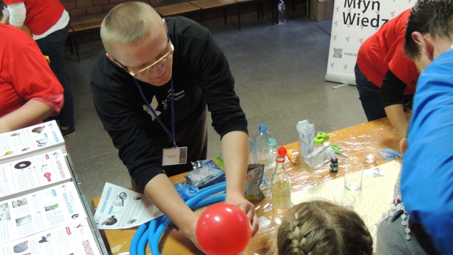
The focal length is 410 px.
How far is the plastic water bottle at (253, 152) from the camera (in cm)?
184.6
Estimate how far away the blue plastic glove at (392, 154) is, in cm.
180.5
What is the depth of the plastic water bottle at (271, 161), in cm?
183.1
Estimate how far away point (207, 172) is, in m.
1.691
